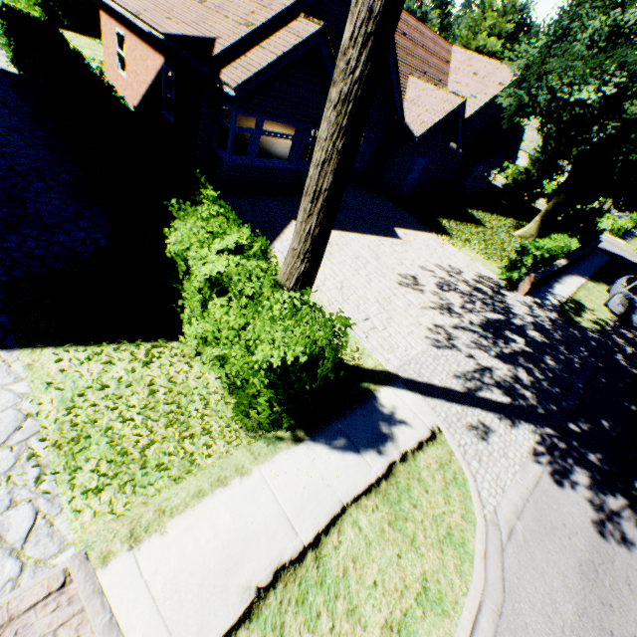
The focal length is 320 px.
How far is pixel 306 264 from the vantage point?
4.89 meters

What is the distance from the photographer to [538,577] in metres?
5.07

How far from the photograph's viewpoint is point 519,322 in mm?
11641

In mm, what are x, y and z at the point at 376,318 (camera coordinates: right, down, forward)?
(1617, 14, 8844)

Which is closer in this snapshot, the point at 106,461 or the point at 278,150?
the point at 106,461

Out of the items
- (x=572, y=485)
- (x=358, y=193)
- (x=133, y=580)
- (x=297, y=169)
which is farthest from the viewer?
(x=358, y=193)

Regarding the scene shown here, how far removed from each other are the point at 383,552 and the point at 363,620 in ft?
2.66

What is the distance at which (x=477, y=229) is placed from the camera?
19.2 m

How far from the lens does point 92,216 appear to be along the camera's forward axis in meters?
7.93

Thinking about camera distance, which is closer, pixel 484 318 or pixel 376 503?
pixel 376 503

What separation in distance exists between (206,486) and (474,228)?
1974 centimetres

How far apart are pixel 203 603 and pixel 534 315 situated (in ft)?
45.5

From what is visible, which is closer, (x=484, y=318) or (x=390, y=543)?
(x=390, y=543)

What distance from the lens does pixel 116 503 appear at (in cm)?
399

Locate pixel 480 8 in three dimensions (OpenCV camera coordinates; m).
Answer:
(33.80, -64.79, 66.56)

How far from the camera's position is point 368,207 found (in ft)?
51.1

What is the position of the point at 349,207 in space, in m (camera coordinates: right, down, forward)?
(1.44, -5.11, 14.67)

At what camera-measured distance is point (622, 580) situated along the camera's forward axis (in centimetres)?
552

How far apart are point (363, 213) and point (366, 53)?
11.8 meters

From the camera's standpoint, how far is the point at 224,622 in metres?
3.47

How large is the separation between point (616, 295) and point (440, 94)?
1346 centimetres

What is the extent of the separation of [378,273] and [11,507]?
9857 millimetres

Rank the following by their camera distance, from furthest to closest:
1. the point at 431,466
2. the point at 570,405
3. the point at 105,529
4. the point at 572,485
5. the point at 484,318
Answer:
the point at 484,318 > the point at 570,405 > the point at 572,485 > the point at 431,466 > the point at 105,529
